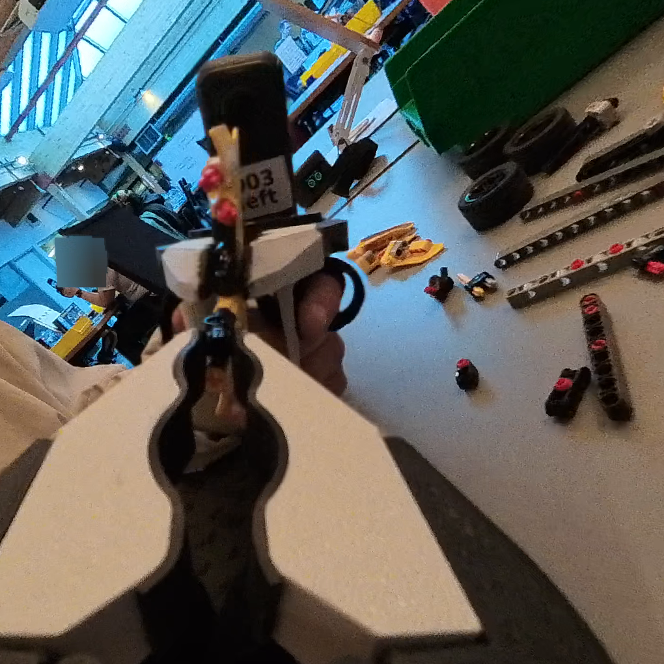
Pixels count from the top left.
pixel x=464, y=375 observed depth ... 27.7 centimetres
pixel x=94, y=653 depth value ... 5.6 centimetres
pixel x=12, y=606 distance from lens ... 5.6 centimetres
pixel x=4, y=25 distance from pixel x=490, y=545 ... 569.9 centimetres
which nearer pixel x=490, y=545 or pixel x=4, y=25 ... pixel x=490, y=545
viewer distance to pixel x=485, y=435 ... 24.5 centimetres
